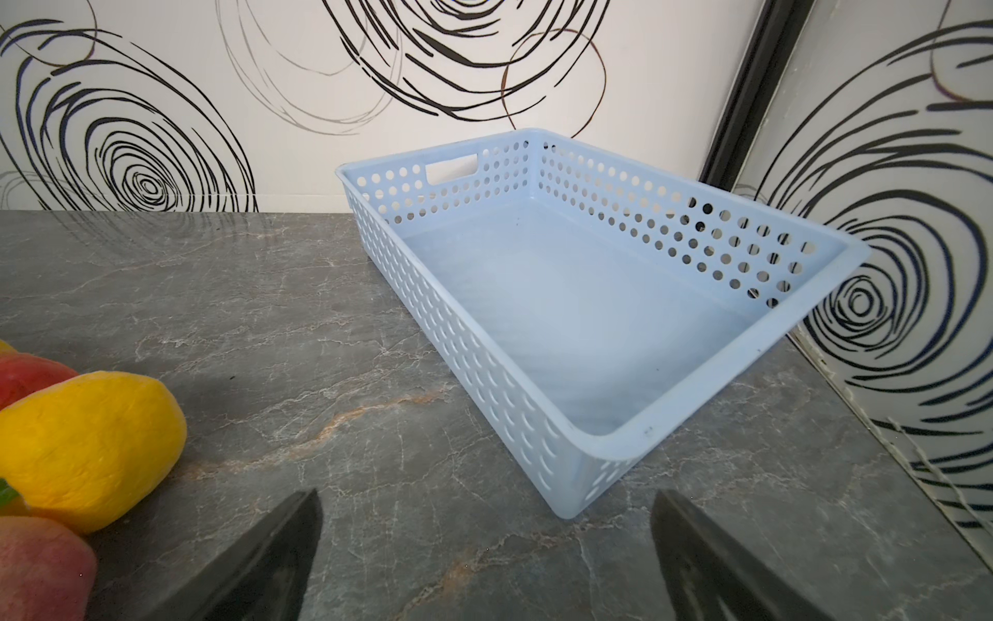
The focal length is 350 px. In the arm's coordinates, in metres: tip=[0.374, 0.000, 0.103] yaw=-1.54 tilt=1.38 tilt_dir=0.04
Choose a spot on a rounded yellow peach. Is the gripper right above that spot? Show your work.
Rounded yellow peach: at (91, 446)
Going straight down, the gripper lands at: (493, 617)
Error right in the image ≈ -0.173 m
Error up in the image ≈ 0.037 m
Image right, in the arm's axes = (cos(yaw), sin(yaw)) = (cos(-1.54), sin(-1.54)) = (0.031, -1.000)
Image up, in the arm's axes = (-sin(yaw), cos(yaw)) = (1.000, 0.031)
Move = error right × image right + error up × image up = -0.173 × (0.031, -1.000) + 0.037 × (1.000, 0.031) = (0.032, 0.174) m
New position = tip + move = (0.374, 0.000) + (0.032, 0.174) = (0.406, 0.174) m
Length of the move = √(0.032² + 0.174²) = 0.177 m
Lined up (within 0.02 m)? 0.177 ≥ 0.02, so no
